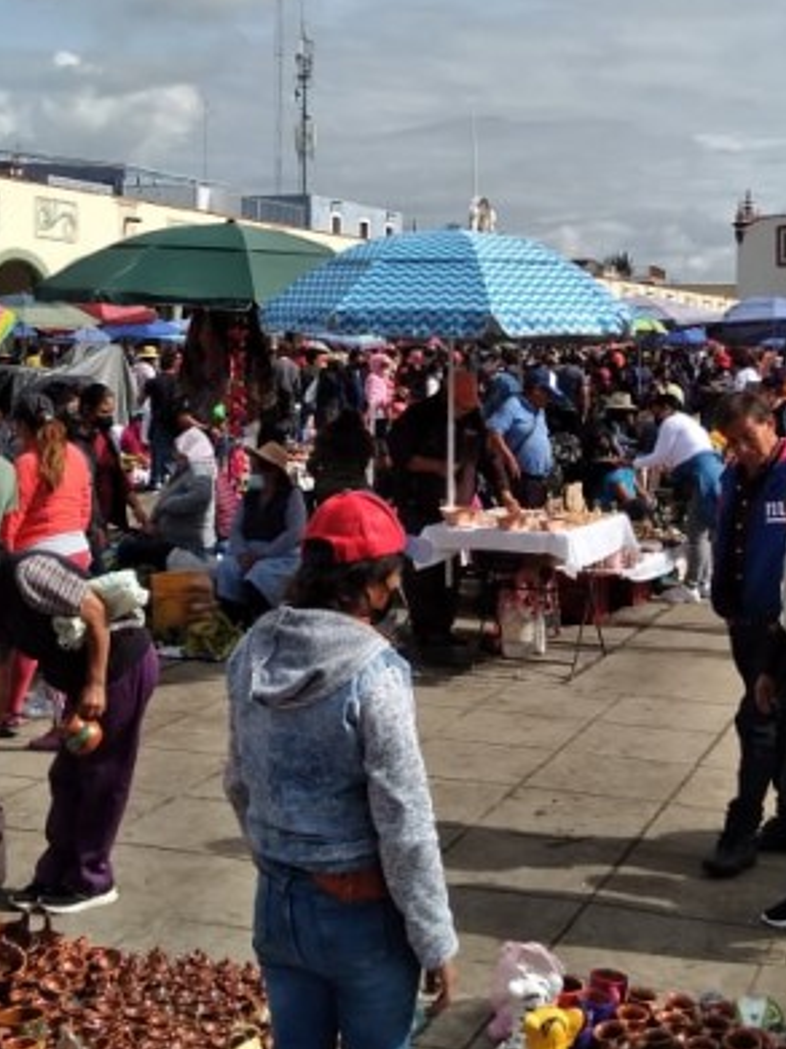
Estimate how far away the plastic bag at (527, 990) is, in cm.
411.7
